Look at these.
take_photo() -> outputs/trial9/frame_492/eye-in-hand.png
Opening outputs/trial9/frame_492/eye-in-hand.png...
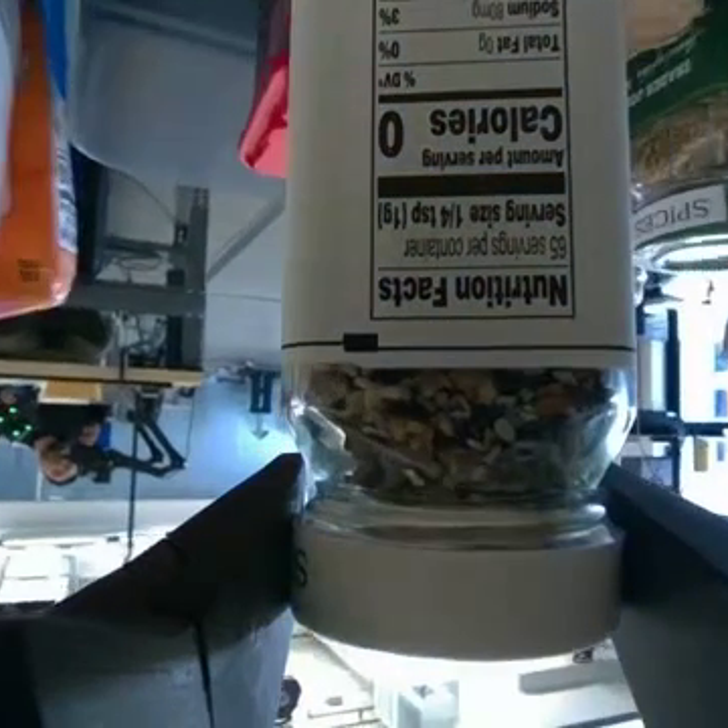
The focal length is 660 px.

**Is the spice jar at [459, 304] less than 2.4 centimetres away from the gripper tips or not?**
nope

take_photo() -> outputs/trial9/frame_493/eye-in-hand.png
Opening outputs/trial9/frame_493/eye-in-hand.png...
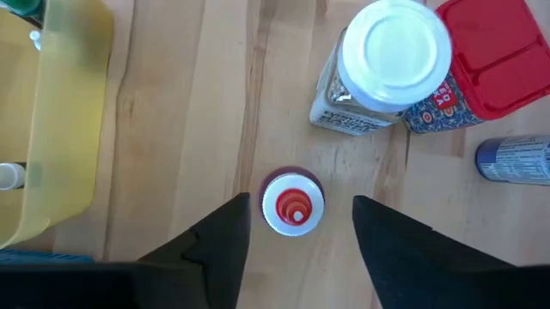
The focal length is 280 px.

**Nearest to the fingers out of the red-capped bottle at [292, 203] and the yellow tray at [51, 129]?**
the red-capped bottle

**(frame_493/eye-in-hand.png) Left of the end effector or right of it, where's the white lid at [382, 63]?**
right

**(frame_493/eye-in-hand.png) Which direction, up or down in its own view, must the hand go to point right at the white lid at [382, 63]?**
up

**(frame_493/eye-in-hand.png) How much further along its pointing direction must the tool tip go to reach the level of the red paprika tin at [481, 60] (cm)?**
5 centimetres

